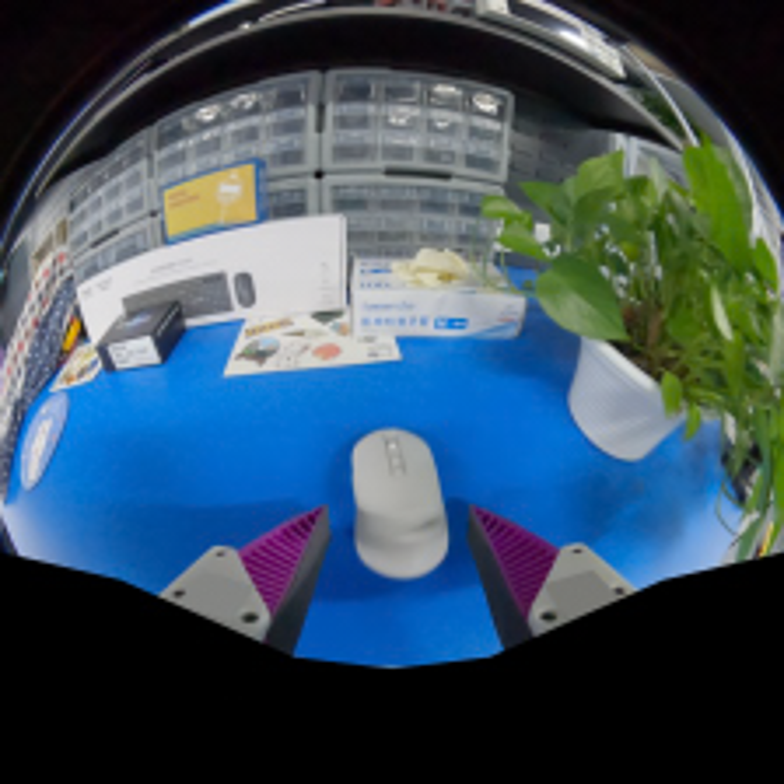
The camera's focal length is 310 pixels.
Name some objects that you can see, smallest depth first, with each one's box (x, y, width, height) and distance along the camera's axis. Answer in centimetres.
white computer mouse: [354, 427, 94, 151], 17.2 cm
yellow box: [164, 161, 102, 81], 28.5 cm
clear plastic drawer cabinet: [266, 178, 52, 42], 35.8 cm
sticker sheet: [224, 312, 178, 66], 37.3 cm
clear plastic drawer cabinet: [322, 175, 178, 84], 39.9 cm

